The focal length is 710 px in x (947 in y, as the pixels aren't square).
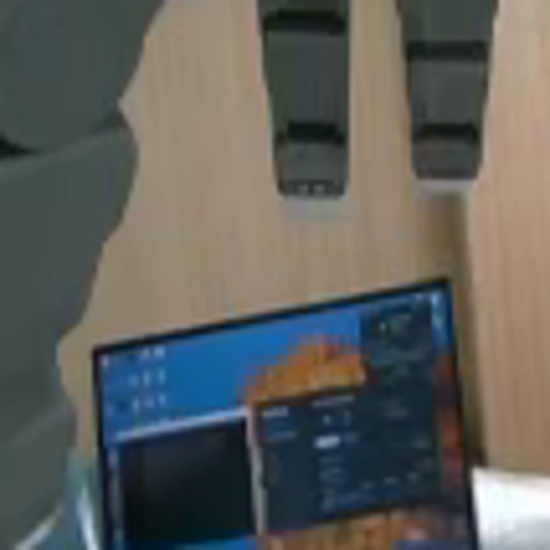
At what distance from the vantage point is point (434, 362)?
3.319 ft

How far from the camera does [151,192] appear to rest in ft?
9.197

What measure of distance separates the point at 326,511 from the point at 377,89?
189.6cm

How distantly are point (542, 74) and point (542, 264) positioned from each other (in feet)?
1.702

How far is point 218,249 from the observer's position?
2.770 meters

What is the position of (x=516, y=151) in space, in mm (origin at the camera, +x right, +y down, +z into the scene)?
(872, -340, 2483)

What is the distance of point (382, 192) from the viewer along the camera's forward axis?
8.894 ft

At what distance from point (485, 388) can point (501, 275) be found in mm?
317

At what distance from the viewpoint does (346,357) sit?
3.415 ft

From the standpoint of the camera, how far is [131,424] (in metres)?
1.098

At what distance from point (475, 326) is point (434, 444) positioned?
158.1 centimetres

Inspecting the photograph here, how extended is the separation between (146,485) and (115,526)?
6.5 centimetres

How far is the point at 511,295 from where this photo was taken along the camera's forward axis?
2480mm

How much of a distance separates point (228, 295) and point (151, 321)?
0.977 ft

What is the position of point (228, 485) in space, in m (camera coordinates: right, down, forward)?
(-0.067, 0.236, 1.054)

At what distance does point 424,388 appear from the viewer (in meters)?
1.010

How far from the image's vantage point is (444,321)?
1.019m

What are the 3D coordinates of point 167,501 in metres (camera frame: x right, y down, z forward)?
(-0.158, 0.255, 1.071)
